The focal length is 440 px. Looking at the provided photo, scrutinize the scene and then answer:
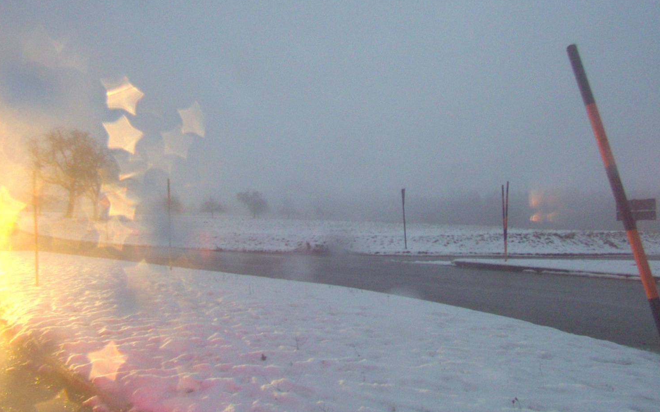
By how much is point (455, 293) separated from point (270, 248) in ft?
45.4

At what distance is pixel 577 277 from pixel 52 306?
11455 millimetres

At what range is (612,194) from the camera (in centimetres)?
226

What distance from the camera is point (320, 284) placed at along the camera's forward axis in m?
9.72

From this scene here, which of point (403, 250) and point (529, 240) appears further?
point (529, 240)

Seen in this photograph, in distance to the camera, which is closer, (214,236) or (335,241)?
(335,241)

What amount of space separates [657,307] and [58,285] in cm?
1081

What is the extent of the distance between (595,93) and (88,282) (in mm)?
9371

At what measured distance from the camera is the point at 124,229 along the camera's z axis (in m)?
32.5

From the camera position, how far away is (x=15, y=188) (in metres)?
42.0

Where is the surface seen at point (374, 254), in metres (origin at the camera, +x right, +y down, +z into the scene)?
(1.97, 2.10, 19.60)

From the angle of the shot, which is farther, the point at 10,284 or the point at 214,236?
the point at 214,236

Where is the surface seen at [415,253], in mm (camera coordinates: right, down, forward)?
(3802, 2071, 19608)

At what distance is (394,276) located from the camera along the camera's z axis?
1089 cm

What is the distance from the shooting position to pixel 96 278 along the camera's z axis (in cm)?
953

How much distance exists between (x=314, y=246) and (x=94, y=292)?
12668mm

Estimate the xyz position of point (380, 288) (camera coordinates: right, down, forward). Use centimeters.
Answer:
(104, 166, 910)

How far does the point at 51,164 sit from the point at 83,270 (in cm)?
4202

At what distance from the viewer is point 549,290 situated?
8.74 meters

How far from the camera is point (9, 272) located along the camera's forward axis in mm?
11383

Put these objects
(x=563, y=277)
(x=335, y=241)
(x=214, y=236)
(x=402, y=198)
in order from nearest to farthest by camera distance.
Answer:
(x=563, y=277) → (x=402, y=198) → (x=335, y=241) → (x=214, y=236)

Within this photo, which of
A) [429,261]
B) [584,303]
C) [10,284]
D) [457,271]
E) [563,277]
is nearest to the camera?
[584,303]

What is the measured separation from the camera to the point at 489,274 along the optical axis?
37.0ft
